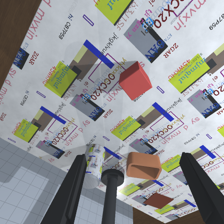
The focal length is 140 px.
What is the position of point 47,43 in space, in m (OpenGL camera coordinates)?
(-0.147, 0.156, -0.343)

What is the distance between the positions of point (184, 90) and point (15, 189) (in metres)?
0.787

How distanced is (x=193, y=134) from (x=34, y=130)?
510 mm

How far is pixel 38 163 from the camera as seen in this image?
797 mm

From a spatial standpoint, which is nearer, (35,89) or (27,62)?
(27,62)

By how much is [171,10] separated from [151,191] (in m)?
0.631

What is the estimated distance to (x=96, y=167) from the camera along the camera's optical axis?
409 millimetres

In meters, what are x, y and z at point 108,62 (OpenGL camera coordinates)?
(-0.008, 0.119, -0.348)

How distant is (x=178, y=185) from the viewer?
56.5 centimetres

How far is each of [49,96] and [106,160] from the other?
0.290 meters

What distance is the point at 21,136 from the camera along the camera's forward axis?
1.647ft

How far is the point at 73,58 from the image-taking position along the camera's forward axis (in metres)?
0.352

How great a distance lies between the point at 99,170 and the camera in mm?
412

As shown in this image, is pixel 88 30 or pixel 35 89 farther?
pixel 35 89

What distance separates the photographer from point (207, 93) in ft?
1.178

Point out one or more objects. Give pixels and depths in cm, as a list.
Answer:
- can [93,165]: 40.9 cm
- block [134,81]: 28.8 cm
- tray [143,170]: 50.6 cm
- tile [158,201]: 62.8 cm

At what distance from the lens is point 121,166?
1.753 ft

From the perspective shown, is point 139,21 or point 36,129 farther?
point 36,129
